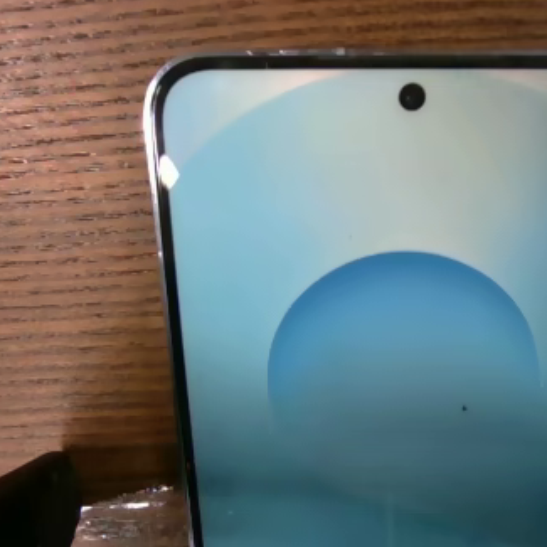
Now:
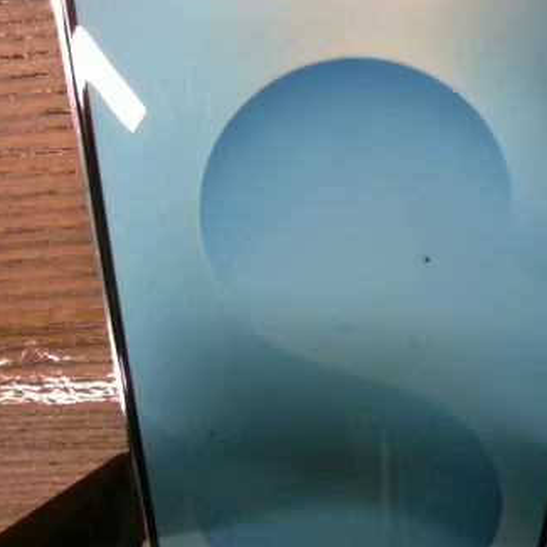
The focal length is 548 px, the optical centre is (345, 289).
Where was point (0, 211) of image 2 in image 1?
[97, 377]
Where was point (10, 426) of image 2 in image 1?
out of view
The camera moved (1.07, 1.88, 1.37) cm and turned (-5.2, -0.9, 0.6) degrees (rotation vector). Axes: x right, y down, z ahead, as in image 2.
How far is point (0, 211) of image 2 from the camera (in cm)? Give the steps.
Same point in image 1: (97, 377)
Lens distortion: small
Without the rotation = (97, 377) rotated by (5.2, 0.9, -0.6) degrees = (110, 329)
Parallax in y = 329 - 211 = 118 px
Pixels from centre = 329 - 289 = 40 px
Depth = (focal length × move down - pixels from centre × move ahead) / parallax = (548 × 1.88 - 40 × 1.37) / 118 = (1030.24 - 54.8) / 118 = 975.44 / 118 = 8.3 cm
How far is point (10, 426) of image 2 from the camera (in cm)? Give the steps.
Same point in image 1: out of view, so can't triangulate
Depth by eye ≈ 9.6 cm
